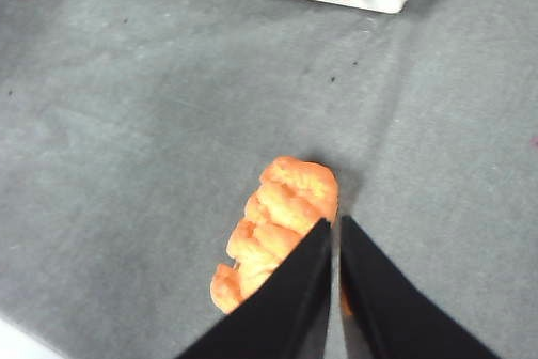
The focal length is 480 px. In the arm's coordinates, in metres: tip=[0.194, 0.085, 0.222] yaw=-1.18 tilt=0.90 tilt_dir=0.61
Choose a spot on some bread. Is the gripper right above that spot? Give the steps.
Bread: at (273, 227)
Spot straight below the gripper: (417, 322)
Offset right in the picture ~ -0.081 m
Offset up in the picture ~ 0.052 m
Picture right, in the arm's axes = (cos(yaw), sin(yaw)) = (cos(-1.18), sin(-1.18)) = (0.381, -0.925)
Picture up, in the arm's axes = (-sin(yaw), cos(yaw)) = (0.925, 0.381)
Move = offset right * picture right + offset up * picture up = -0.081 * (0.381, -0.925) + 0.052 * (0.925, 0.381) = (0.017, 0.095) m
Goal = tip + move = (0.194, 0.085) + (0.017, 0.095) = (0.211, 0.180) m
Distance to move = sqrt(0.017**2 + 0.095**2) = 0.097 m
Lined up (within 0.02 m)? 0.097 >= 0.02, so no
